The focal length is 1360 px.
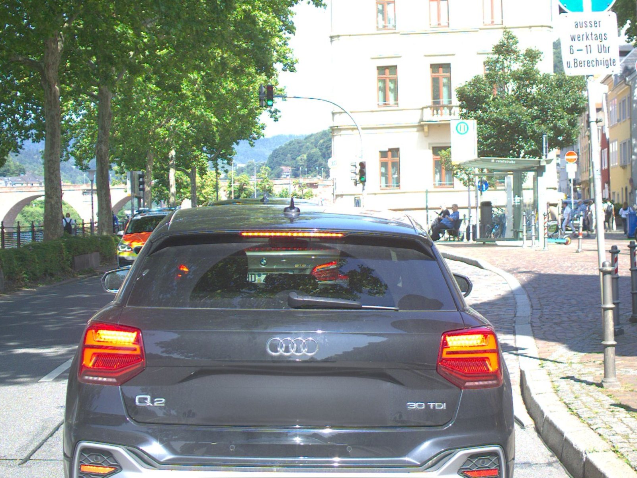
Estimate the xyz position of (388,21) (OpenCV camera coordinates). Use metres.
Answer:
(3.55, -10.92, 68.98)

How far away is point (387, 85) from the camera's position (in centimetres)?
6900

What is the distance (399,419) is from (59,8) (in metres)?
29.1

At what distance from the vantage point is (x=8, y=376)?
40.6 feet

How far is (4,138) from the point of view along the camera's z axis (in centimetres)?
4862

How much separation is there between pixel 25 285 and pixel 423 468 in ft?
80.6

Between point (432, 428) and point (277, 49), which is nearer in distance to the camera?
point (432, 428)

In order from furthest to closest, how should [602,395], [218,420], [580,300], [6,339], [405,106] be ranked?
1. [405,106]
2. [580,300]
3. [6,339]
4. [602,395]
5. [218,420]

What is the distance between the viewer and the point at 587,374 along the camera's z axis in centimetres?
1045

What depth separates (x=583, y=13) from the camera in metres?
11.0

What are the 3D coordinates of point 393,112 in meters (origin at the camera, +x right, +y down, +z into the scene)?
(3.78, -6.34, 68.90)

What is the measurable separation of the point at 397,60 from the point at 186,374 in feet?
212

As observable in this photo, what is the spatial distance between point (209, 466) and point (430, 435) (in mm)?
828

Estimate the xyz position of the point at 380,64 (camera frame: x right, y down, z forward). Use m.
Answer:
(3.15, -8.74, 68.95)

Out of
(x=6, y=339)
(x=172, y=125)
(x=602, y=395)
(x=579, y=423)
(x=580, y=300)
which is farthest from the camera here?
(x=172, y=125)

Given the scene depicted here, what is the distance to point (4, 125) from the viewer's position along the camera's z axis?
48.8m

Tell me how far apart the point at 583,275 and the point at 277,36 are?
850 inches

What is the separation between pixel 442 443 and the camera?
4886 millimetres

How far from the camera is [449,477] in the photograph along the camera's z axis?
4.96 meters

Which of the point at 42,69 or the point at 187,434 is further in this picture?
the point at 42,69

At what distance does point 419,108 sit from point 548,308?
51536 millimetres

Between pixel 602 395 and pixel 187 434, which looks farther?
pixel 602 395

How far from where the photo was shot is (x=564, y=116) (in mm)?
43394
